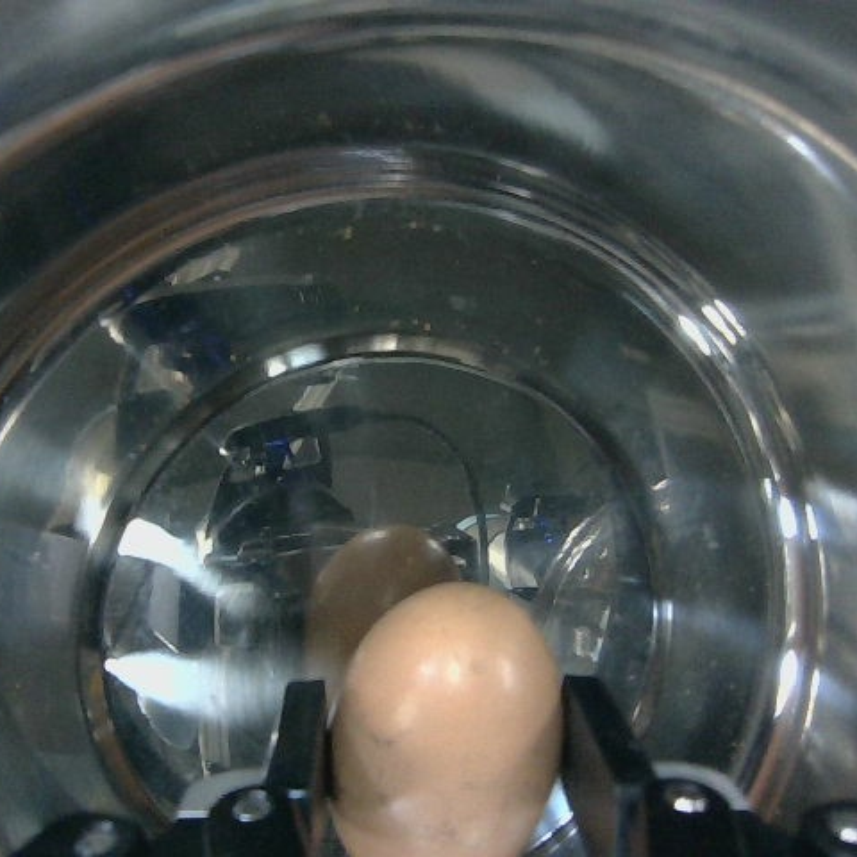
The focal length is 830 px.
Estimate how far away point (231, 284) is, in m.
0.17
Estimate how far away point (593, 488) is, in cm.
20.0
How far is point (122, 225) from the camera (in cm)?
15.7
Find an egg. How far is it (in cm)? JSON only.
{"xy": [447, 732], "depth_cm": 12.9}
